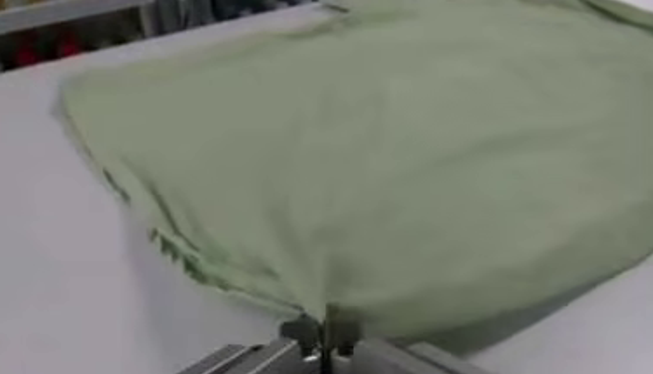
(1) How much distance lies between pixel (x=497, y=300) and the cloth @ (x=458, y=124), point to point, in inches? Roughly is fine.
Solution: about 7 inches
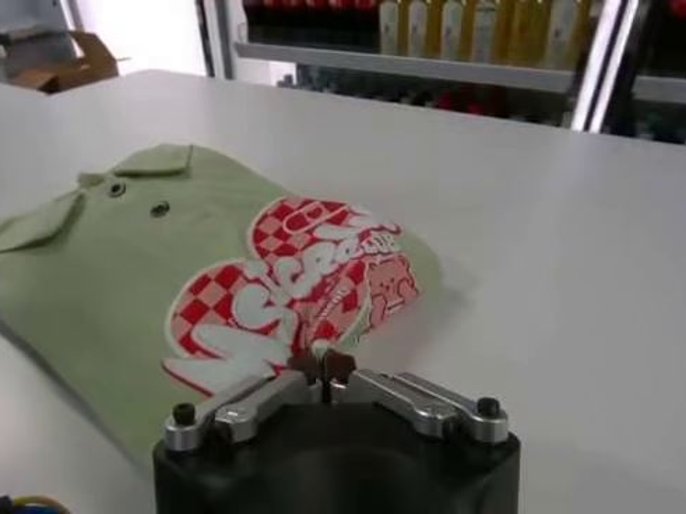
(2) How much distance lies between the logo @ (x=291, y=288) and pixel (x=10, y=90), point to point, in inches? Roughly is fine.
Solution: about 31 inches
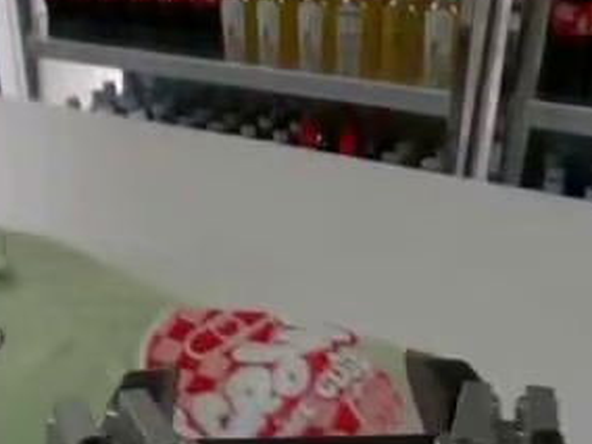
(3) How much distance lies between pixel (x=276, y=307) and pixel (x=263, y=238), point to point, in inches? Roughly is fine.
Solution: about 3 inches
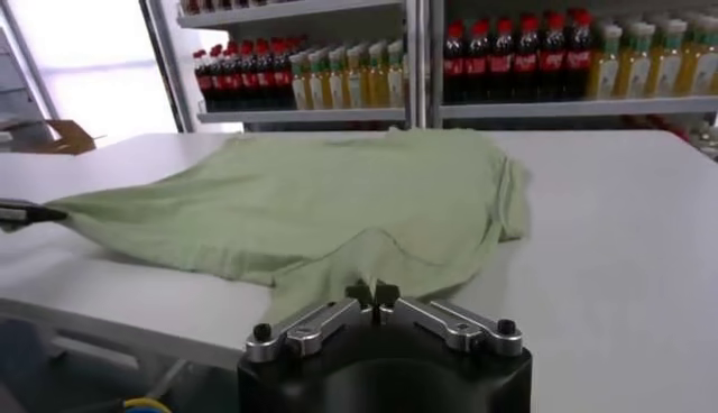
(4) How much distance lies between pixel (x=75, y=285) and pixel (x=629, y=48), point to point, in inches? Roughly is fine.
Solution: about 53 inches
